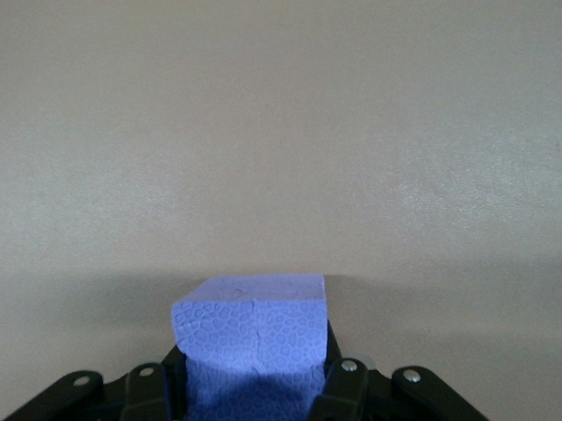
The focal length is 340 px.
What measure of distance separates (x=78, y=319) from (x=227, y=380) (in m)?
0.15

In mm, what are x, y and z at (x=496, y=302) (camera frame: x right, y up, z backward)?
(120, -51, -190)

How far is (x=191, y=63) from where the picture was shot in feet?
0.72

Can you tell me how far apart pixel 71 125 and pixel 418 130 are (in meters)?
0.23

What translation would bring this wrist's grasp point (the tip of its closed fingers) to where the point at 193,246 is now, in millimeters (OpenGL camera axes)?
(-45, 38, -47)

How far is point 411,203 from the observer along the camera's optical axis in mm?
199

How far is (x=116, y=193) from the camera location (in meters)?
0.22

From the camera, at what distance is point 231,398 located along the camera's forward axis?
117 millimetres

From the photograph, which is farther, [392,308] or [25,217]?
[25,217]

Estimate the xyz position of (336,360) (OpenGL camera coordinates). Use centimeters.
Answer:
(1.9, -5.2, -11.8)

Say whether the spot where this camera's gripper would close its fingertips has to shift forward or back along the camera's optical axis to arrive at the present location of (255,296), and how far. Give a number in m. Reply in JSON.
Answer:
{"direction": "back", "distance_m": 0.041}

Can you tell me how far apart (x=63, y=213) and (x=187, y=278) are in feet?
0.31

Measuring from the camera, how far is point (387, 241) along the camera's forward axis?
0.653ft

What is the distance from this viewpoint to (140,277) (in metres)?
0.21

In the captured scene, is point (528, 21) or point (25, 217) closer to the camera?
point (528, 21)

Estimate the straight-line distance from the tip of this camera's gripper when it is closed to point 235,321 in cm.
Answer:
5.3

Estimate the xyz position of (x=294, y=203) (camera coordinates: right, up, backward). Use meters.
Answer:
(0.007, 0.005, -0.207)

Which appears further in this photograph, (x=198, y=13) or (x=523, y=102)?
(x=198, y=13)

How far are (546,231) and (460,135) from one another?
2.83 inches

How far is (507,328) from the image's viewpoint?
0.19 metres

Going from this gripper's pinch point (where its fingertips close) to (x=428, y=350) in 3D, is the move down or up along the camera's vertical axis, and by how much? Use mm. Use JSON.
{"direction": "down", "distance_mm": 19}

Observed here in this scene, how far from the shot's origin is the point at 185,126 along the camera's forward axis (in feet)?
0.71

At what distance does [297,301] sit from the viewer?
0.12 metres

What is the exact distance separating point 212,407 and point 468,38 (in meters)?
0.24

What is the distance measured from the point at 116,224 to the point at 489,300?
23.0 centimetres
